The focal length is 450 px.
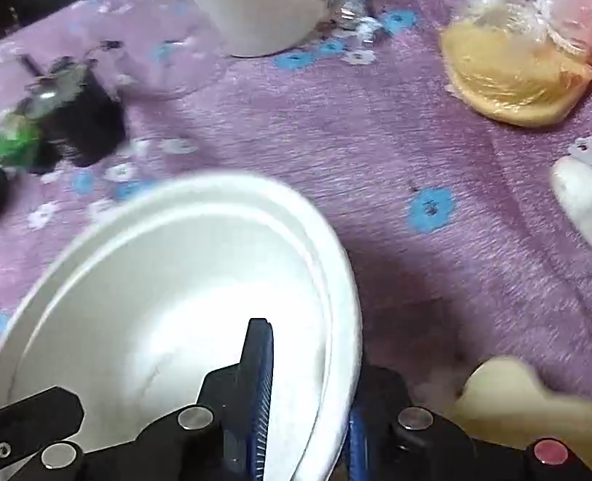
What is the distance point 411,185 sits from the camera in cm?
21.0

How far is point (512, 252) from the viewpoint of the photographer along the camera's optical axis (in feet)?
0.586

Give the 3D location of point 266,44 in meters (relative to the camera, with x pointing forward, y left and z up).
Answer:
(0.284, 0.020, 0.134)

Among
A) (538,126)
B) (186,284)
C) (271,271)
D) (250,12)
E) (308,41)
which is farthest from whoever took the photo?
(308,41)

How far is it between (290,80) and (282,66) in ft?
0.052

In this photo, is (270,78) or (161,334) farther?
(270,78)

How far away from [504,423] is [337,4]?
286mm

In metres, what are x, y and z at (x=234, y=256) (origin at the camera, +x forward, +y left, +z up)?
(0.162, 0.022, -0.006)

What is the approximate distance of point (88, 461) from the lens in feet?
0.232

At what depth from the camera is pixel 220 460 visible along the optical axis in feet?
0.246

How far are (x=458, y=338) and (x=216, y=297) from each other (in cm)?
9.8

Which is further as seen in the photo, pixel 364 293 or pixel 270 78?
pixel 270 78

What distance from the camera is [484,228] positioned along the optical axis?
188mm

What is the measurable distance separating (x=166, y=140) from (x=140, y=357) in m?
0.144

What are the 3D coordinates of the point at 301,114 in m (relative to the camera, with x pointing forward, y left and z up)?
(0.256, -0.003, 0.074)

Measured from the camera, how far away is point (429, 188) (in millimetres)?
207

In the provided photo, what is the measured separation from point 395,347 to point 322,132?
12.8 centimetres

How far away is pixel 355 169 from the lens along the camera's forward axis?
0.225 metres

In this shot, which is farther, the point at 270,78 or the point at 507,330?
the point at 270,78

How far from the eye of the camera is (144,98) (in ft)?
0.972

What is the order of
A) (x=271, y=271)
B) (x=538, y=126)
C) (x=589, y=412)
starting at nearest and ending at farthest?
(x=589, y=412), (x=271, y=271), (x=538, y=126)

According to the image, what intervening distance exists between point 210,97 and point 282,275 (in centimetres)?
18.2

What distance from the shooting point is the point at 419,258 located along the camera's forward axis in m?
0.191
